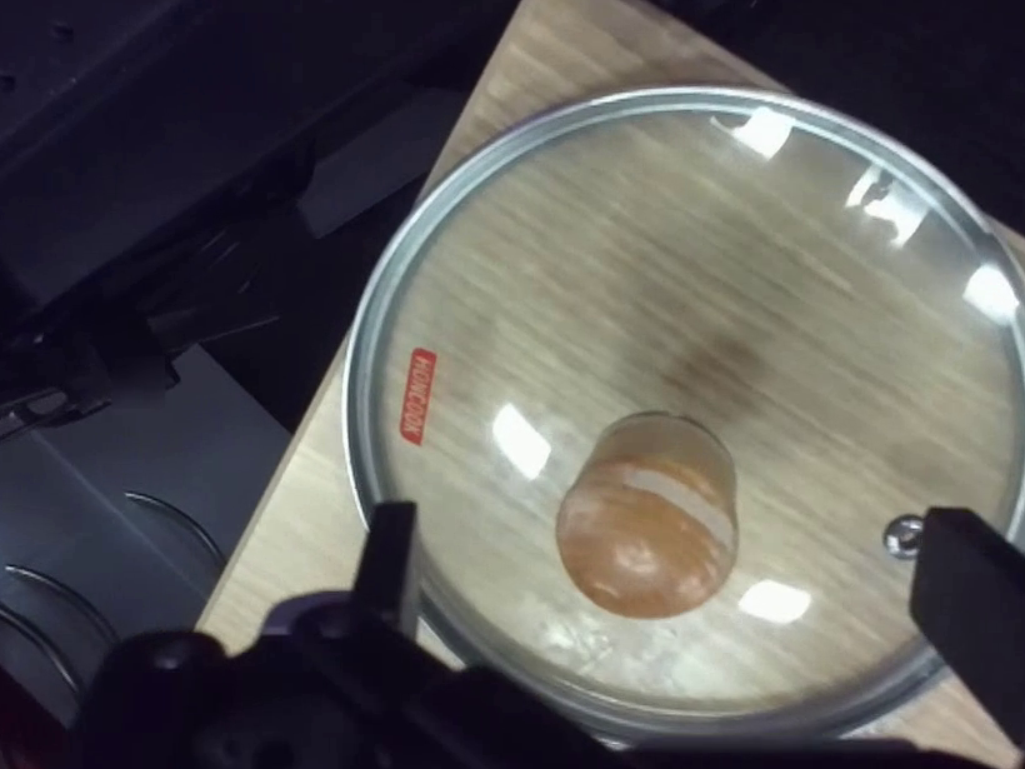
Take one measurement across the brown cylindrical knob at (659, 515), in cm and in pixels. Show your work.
Real size ≈ 3.6 cm
Edge pixels: (558, 515), (735, 515)
Size in the image = 735 − 558 = 177 px
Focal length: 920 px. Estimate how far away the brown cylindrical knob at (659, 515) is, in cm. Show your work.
Depth = focal length × real size / size in the image = 920 × 3.6 / 177 = 18.7 cm
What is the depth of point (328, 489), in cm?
27.6
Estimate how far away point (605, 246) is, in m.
0.234
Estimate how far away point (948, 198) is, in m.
0.210
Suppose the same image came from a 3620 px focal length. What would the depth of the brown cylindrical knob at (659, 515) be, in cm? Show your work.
Depth = focal length × real size / size in the image = 3620 × 3.6 / 177 = 73.6 cm
